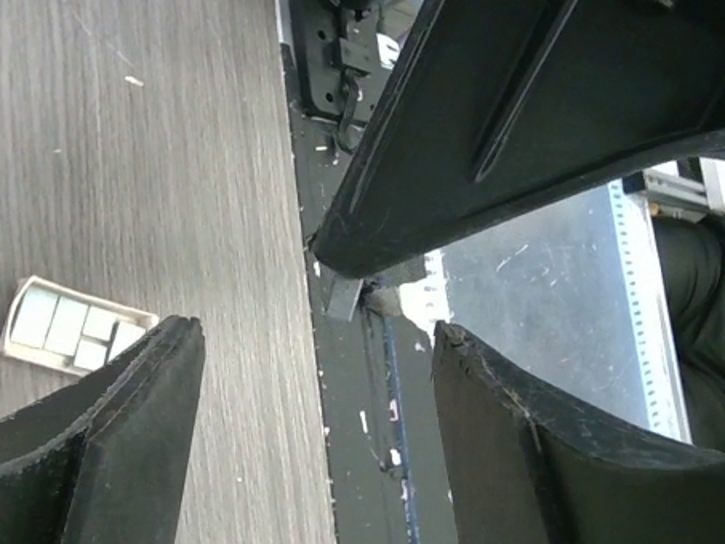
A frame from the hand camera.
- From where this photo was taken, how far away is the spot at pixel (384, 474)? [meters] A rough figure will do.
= 0.37
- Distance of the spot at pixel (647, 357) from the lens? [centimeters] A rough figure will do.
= 70
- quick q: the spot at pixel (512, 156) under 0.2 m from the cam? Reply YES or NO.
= YES
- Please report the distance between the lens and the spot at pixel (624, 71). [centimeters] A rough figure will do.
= 12
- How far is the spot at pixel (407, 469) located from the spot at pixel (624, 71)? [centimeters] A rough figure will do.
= 31
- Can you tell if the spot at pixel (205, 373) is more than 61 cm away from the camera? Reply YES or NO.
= NO
